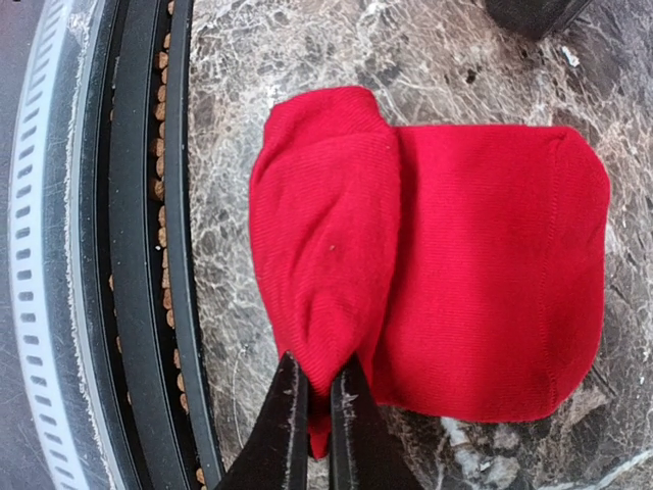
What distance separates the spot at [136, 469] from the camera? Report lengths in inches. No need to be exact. Approximately 5 in.
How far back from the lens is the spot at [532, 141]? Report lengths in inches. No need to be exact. Approximately 3 in.
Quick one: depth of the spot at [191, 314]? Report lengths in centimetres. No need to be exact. The camera is 11 cm from the spot at [191, 314].
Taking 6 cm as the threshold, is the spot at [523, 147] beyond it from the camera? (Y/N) Y
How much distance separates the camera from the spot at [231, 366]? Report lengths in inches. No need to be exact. 4 in from the camera.
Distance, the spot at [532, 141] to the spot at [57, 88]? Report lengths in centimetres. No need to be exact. 21 cm
